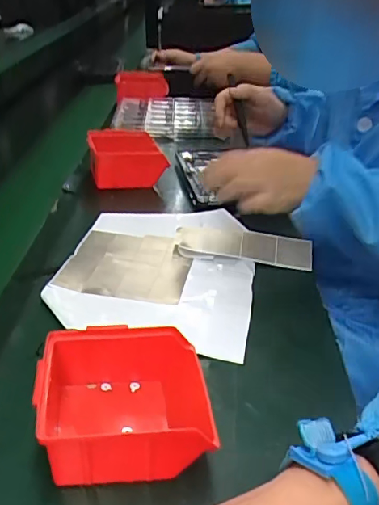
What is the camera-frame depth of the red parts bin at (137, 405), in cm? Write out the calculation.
Edges: (32, 403), (211, 403)
Real size across the line of sight: about 14.8 cm
Apparent size = 211 - 32 = 179 px
Focal length: about 480 px
Distance = focal length * real size / apparent size = 480 * 14.8 / 179 = 39.7 cm
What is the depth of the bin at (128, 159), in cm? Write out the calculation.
Edges: (89, 161), (168, 161)
Real size across the line of sight: about 13.9 cm
Apparent size = 168 - 89 = 79 px
Distance = focal length * real size / apparent size = 480 * 13.9 / 79 = 84.5 cm
